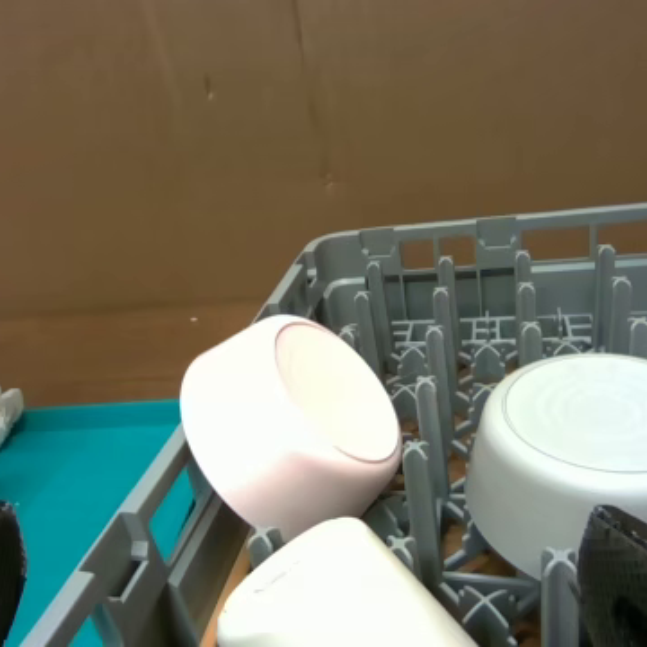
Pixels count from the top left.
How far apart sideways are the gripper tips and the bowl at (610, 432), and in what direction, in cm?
Right by 12.1 cm.
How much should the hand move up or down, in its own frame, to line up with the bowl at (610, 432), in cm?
Down by 6.2 cm.
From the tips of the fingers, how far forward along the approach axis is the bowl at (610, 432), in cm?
11.7 cm.
